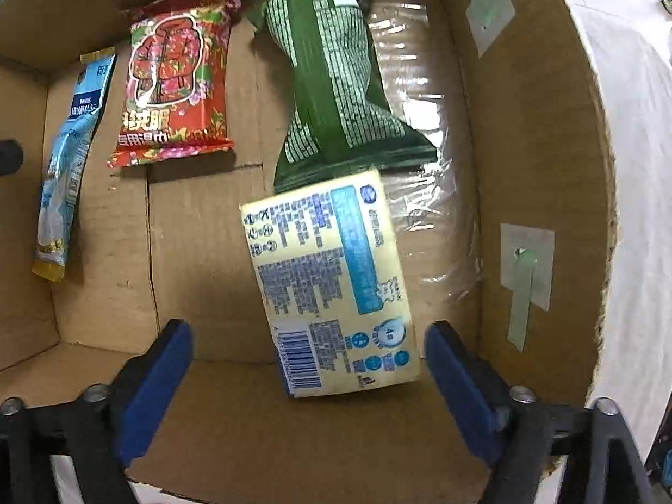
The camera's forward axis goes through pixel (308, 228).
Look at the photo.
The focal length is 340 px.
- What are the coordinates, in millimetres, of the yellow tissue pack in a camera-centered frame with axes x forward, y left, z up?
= 132, -9, -21
